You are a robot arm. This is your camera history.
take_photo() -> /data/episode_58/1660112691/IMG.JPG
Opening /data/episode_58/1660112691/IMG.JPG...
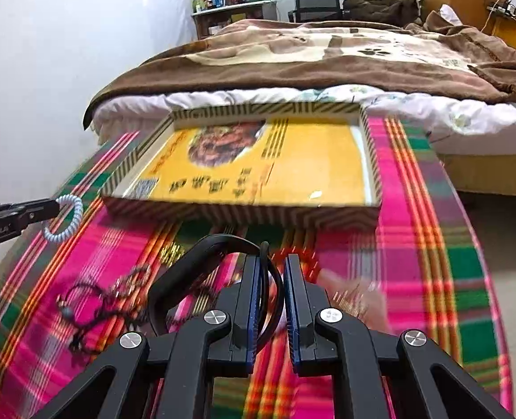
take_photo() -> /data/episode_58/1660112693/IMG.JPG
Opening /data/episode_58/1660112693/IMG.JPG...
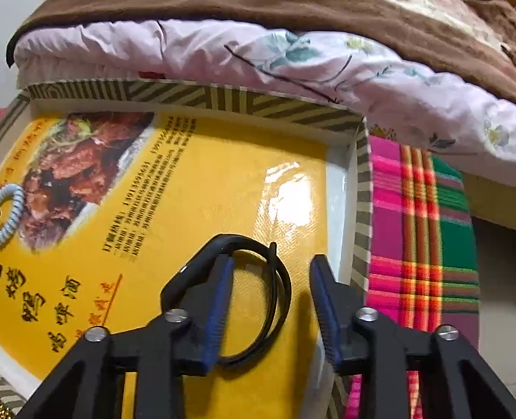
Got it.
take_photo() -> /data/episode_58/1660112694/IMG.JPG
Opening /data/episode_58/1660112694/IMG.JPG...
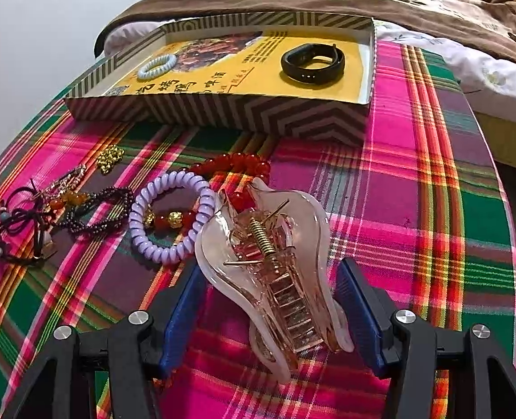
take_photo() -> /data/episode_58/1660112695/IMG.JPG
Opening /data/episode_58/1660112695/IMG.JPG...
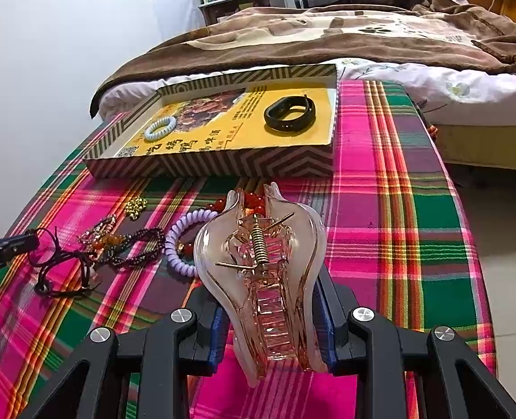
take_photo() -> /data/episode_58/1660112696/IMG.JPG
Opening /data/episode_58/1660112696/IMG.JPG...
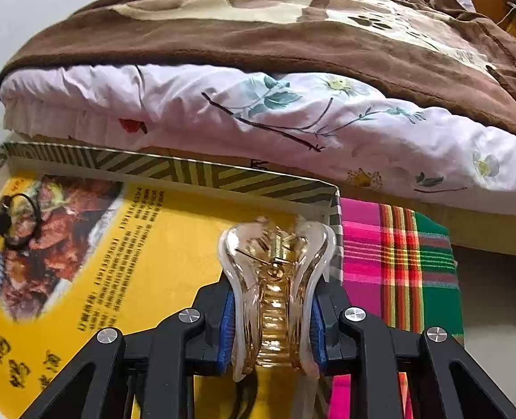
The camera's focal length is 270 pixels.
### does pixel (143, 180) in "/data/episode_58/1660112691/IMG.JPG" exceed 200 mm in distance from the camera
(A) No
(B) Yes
(B)

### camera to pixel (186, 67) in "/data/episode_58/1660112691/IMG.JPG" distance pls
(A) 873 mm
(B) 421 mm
(A)

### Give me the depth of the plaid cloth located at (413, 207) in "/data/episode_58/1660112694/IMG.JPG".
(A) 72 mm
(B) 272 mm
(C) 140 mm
(C)

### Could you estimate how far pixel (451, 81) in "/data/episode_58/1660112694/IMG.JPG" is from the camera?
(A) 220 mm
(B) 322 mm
(A)

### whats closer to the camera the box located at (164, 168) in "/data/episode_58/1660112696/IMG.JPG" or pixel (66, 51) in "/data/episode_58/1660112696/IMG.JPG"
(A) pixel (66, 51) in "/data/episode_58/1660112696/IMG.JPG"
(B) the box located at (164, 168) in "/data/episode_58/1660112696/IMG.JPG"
(B)

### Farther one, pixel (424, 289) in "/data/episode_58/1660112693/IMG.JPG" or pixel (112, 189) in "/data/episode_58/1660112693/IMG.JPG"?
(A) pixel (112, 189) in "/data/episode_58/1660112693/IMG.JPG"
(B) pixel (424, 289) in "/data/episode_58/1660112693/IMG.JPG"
(A)

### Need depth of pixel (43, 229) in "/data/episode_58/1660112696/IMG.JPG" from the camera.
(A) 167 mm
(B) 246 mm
(A)

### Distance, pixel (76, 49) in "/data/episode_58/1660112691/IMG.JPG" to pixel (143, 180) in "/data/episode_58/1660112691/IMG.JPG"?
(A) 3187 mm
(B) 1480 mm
(B)

